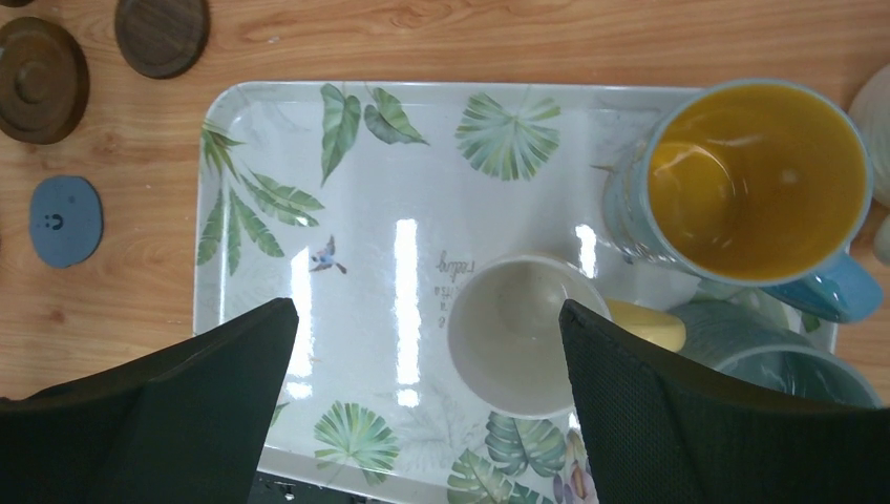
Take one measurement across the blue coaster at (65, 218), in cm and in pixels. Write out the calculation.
Real size ~ 8.3 cm
Opposite edges: (66, 176), (66, 267)
Size in pixels = 267 - 176 = 91 px
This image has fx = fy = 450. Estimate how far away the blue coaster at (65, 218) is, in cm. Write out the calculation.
Distance = focal length * real size / size in pixels = 450 * 8.3 / 91 = 41.0 cm
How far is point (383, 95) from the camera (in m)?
0.327
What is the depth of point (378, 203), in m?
0.338
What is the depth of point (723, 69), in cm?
28.8
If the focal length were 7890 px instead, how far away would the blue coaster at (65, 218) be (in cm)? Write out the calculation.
Distance = focal length * real size / size in pixels = 7890 * 8.3 / 91 = 719.6 cm
